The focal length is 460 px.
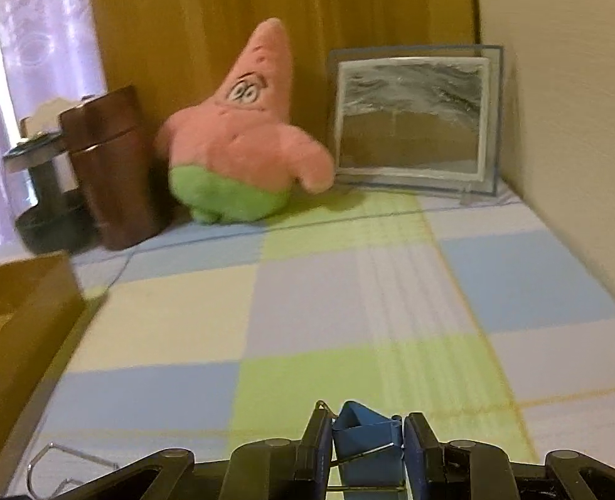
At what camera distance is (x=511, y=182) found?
53.3cm

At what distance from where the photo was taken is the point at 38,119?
123.7 centimetres

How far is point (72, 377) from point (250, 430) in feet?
0.606

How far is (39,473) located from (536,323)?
372 mm

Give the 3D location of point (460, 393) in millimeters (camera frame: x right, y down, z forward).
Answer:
(92, 86, 265)

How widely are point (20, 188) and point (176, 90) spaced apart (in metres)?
0.254

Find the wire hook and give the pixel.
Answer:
[68,467]

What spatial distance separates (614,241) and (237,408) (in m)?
0.308

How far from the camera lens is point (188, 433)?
0.277 meters

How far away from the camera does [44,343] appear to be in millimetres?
377

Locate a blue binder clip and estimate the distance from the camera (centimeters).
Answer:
(365, 438), 11.8 centimeters

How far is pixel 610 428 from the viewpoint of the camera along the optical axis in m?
0.211

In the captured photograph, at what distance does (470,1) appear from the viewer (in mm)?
530

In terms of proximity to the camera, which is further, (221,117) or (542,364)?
(221,117)

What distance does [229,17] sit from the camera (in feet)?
1.801

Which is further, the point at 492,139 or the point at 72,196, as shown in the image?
the point at 72,196

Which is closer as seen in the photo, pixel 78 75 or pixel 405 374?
pixel 405 374

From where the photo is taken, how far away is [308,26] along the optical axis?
556 mm

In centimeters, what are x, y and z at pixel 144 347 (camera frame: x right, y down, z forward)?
(-13.8, 7.8, 37.1)
